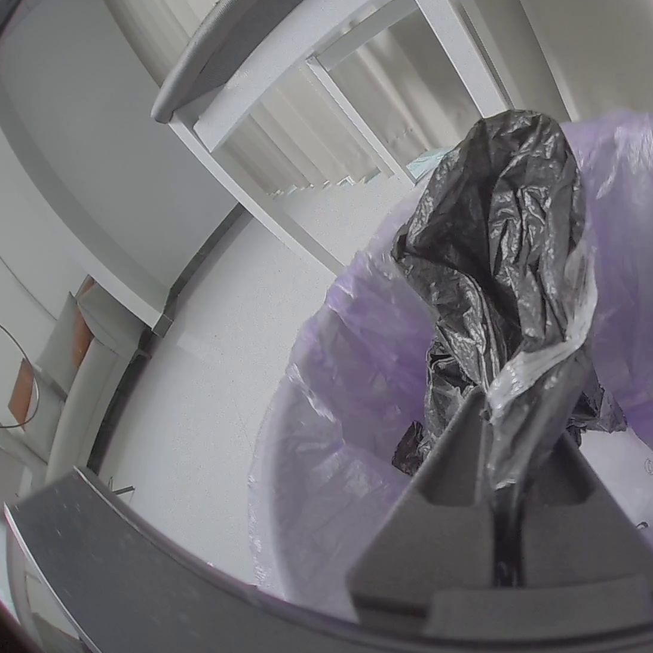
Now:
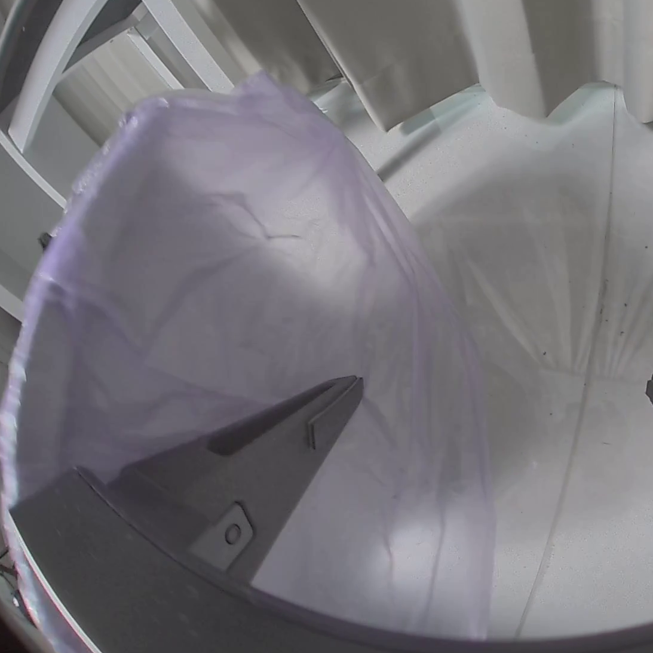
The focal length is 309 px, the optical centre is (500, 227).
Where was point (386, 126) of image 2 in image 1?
hidden
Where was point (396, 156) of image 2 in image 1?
hidden
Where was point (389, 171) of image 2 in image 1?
hidden
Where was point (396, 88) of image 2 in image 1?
hidden
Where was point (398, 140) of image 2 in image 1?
hidden
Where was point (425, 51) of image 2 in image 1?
[640, 99]
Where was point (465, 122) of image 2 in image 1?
out of view
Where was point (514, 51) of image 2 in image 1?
out of view
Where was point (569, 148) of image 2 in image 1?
out of view
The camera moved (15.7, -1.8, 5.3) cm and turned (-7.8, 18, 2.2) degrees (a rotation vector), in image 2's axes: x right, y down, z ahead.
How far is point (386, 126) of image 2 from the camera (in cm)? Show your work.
In image 1: hidden, so can't triangulate
Depth by eye ≈ 40.1 cm
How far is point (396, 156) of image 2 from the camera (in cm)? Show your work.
In image 1: hidden, so can't triangulate
Depth by eye ≈ 40.6 cm
